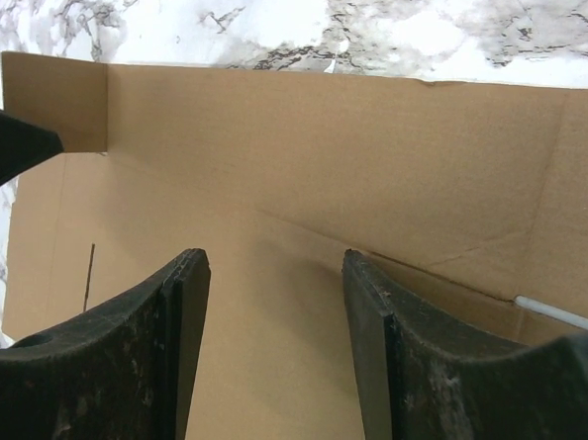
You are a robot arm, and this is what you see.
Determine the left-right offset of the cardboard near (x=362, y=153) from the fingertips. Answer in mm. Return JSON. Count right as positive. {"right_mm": 31}
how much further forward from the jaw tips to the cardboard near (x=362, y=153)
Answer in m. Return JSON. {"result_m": 0.032}
